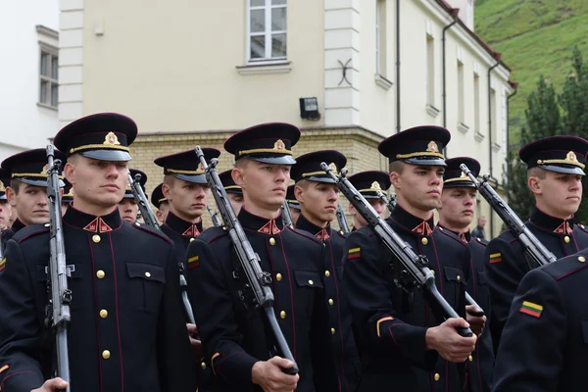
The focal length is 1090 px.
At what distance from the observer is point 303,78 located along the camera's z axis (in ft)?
59.9

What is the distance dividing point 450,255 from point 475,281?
978 millimetres

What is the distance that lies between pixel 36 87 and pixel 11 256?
76.1 feet

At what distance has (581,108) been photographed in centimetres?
2527

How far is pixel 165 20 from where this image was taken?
18.9 m

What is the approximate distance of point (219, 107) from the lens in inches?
736

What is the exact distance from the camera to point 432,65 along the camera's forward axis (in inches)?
981

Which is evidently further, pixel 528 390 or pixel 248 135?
pixel 248 135

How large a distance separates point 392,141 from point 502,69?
26.9 meters

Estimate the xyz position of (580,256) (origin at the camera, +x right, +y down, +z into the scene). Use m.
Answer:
(1.08, 0.23, 4.10)

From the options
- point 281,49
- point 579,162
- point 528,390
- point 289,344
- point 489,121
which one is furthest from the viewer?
point 489,121

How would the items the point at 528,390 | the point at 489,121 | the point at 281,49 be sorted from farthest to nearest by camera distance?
the point at 489,121, the point at 281,49, the point at 528,390

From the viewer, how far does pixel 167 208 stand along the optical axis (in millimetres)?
9898

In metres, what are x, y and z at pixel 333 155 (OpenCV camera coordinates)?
(0.33, -0.34, 9.05)

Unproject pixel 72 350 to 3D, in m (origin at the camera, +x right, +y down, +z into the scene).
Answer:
(-1.03, 0.71, 5.02)

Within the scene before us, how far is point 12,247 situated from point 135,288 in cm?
61

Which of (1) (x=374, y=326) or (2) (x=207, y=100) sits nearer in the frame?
(1) (x=374, y=326)

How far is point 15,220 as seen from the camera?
8.23 metres

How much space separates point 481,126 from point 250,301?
2531cm

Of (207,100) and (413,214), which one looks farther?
(207,100)

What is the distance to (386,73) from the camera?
20875mm

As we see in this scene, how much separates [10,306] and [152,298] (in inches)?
26.5

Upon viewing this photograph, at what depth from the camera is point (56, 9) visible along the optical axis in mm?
28625
